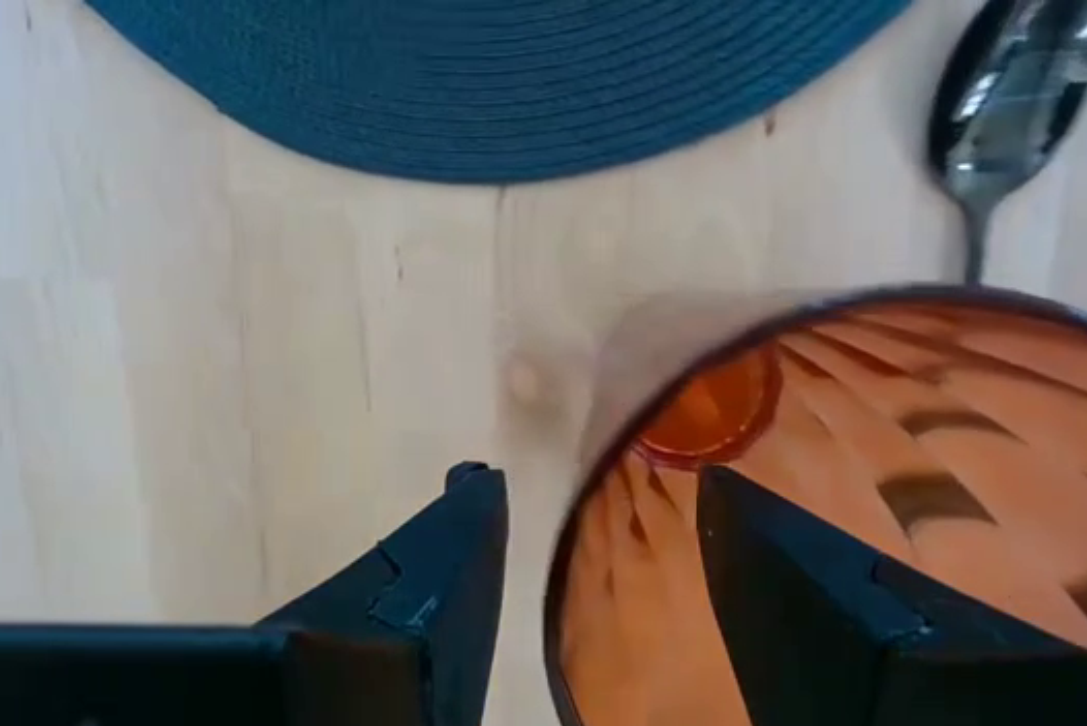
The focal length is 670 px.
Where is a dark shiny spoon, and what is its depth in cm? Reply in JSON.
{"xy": [1021, 69], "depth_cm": 20.9}
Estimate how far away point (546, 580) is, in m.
0.259
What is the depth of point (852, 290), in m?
0.234
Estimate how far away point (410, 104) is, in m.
0.231
